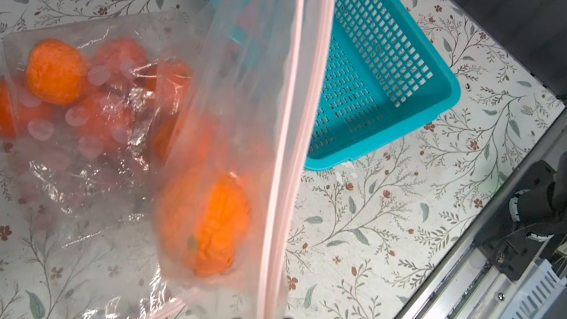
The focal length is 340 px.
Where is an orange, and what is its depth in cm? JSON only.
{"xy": [56, 64], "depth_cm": 35.7}
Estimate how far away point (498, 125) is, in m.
0.568
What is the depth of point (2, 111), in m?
0.390
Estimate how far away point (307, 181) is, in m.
0.480
